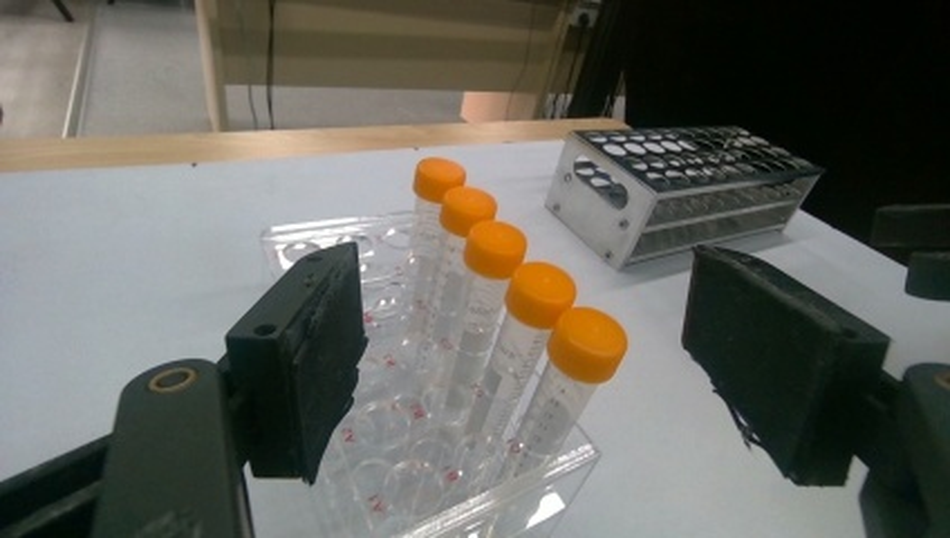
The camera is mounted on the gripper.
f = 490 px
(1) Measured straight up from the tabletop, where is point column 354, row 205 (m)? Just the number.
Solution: 0.000
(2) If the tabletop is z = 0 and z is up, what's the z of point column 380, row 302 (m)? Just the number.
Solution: 0.069
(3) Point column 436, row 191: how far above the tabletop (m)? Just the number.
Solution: 0.116
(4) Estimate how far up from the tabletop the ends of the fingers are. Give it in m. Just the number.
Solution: 0.144
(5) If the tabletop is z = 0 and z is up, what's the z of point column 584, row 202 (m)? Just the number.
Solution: 0.029
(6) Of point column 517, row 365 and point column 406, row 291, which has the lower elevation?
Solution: point column 406, row 291
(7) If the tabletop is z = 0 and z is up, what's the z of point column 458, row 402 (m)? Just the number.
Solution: 0.067
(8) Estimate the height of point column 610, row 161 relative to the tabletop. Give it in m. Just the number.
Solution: 0.070
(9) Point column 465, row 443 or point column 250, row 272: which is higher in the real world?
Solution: point column 465, row 443
